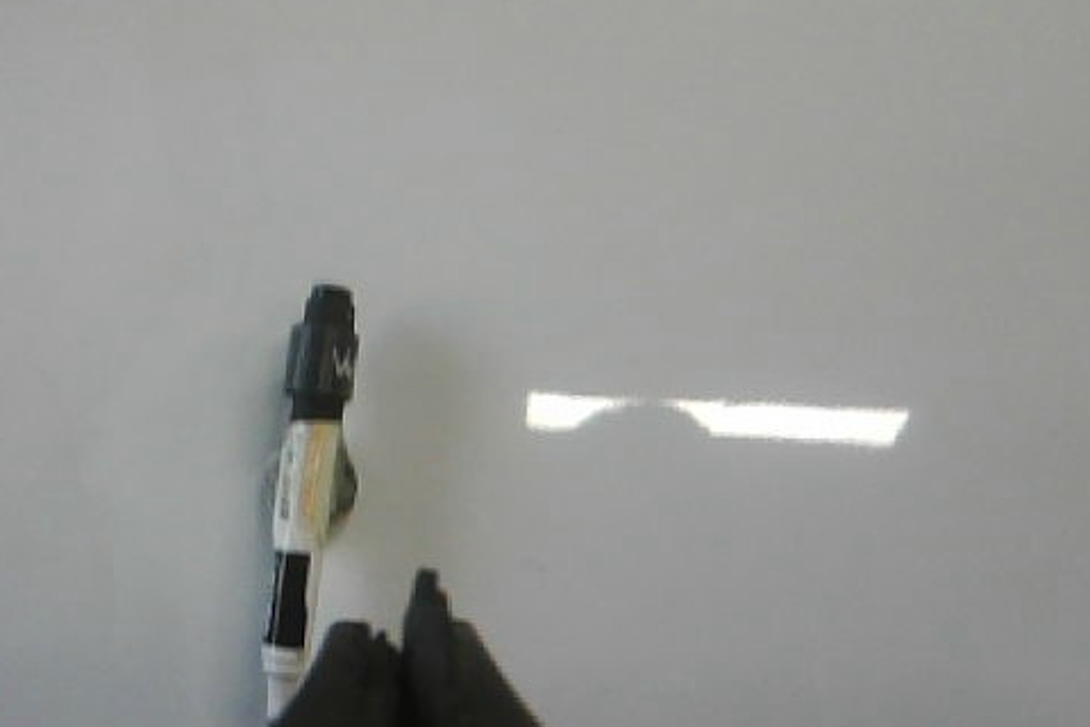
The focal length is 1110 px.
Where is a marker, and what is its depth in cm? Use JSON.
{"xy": [321, 344], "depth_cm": 33.4}
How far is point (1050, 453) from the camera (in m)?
0.351
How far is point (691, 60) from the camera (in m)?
0.370
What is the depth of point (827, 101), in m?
0.367
